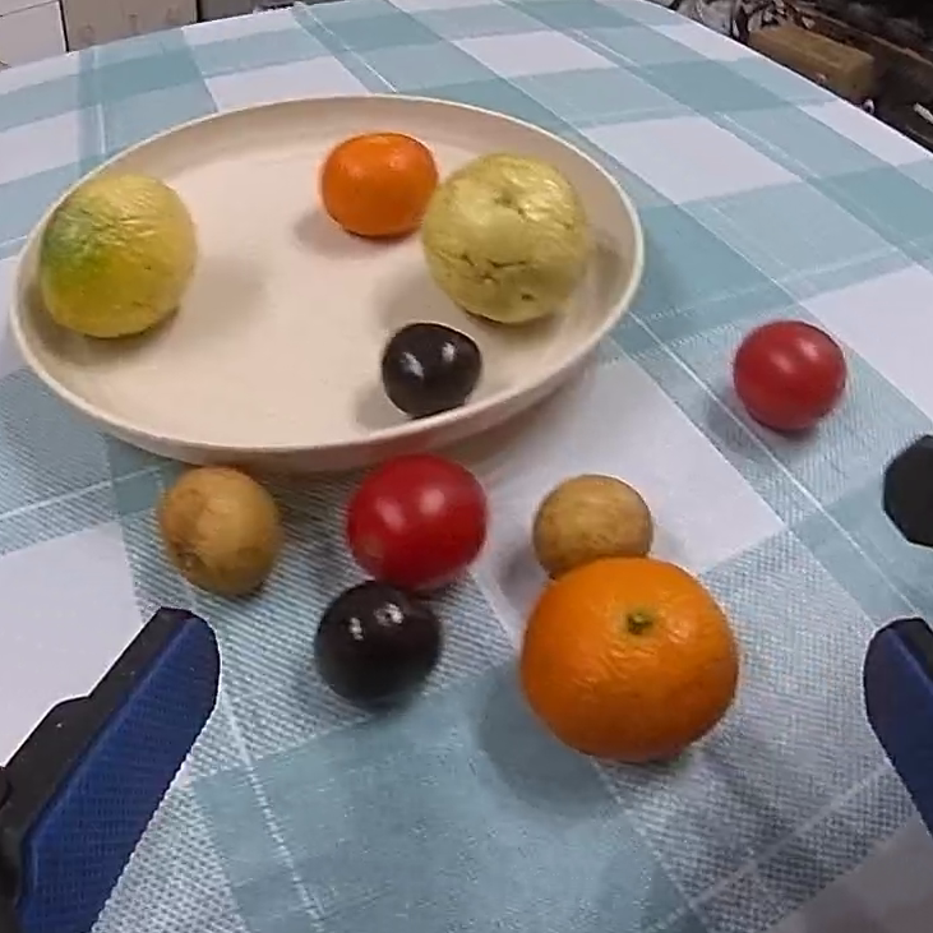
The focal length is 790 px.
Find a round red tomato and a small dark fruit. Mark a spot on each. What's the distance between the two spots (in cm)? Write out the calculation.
Round red tomato: pixel (420, 509), depth ~ 17.8 cm
Small dark fruit: pixel (428, 360), depth ~ 21.8 cm
Difference in the image plane ~ 3.6 cm
Depth difference = 21.8 - 17.8 = 4.0 cm
Total distance = sqrt(difference in the image plane**2 + depth difference**2) = sqrt(3.6**2 + 4.0**2) = 5.4 cm
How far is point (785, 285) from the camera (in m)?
0.310
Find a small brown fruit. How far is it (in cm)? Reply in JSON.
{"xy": [222, 527], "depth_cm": 16.9}
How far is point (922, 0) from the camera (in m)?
1.652
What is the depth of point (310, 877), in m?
0.136
